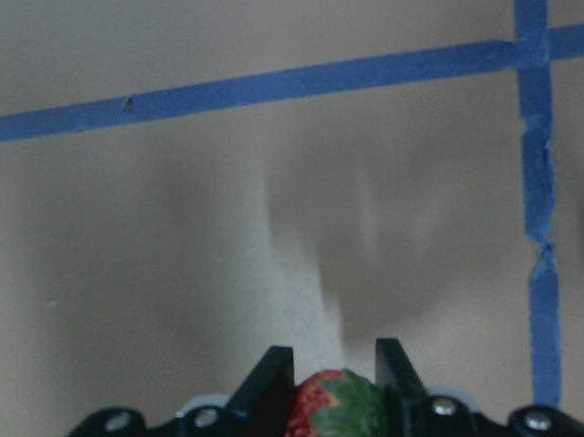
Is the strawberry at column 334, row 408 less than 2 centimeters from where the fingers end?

No

